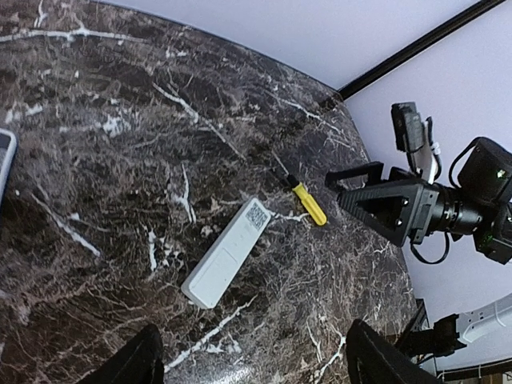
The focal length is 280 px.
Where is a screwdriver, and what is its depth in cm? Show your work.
Location: (308, 202)
Opposite edges: (272, 151), (324, 224)
Span in the image = √((324 - 272)² + (224 - 151)²) = 90 px
Actual span ≈ 14.6 cm
Distance from the camera = focal length × actual span / span in the image = 280 × 14.6 / 90 = 45.4 cm
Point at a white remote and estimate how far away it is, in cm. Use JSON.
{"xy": [210, 278], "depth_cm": 26.0}
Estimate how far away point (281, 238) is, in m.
0.376
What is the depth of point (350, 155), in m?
0.648
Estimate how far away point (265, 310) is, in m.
0.312
